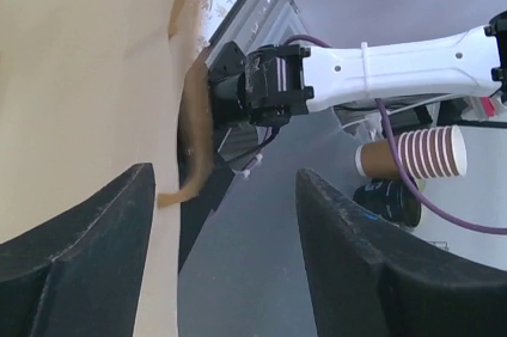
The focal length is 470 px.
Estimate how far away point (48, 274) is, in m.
0.07
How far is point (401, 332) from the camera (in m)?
0.06
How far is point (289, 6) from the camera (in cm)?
81.1
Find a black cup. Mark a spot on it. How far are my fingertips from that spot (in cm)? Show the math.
Where the fingertips would meet: pixel (223, 175), depth ≈ 14.9 cm
Black cup: pixel (386, 198), depth ≈ 80.2 cm
Forward = object depth − fingertip depth = 80.2 − 14.9 = 65.3 cm
Right of the fingertips ≈ 27.5 cm
Down from the fingertips ≈ 11.9 cm
Total distance = √(forward² + right² + down²) = √(65.3² + 27.5² + 11.9²) = 71.8 cm
